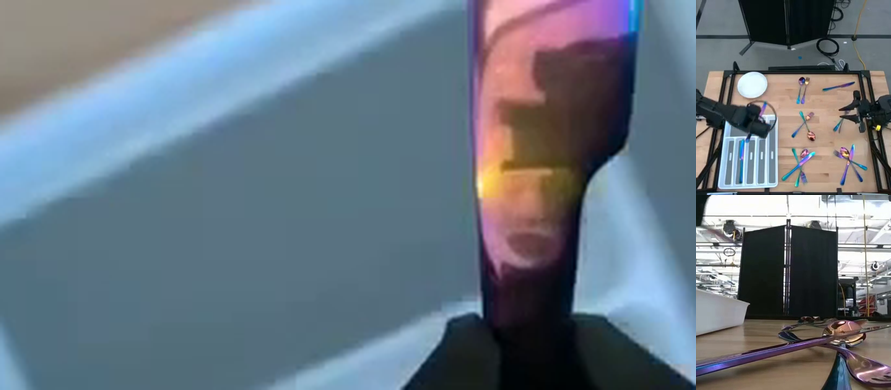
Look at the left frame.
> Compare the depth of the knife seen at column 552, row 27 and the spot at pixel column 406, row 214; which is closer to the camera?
Pretty sure it's the knife seen at column 552, row 27.
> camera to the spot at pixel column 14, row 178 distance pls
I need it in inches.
About 12.1 inches.
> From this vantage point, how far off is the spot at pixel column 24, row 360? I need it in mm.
Somewhere near 325 millimeters.
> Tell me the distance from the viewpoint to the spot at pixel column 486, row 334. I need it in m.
0.100 meters or so.
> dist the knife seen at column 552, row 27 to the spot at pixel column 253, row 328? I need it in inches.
Estimated: 9.4 inches.
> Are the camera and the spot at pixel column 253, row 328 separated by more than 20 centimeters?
yep
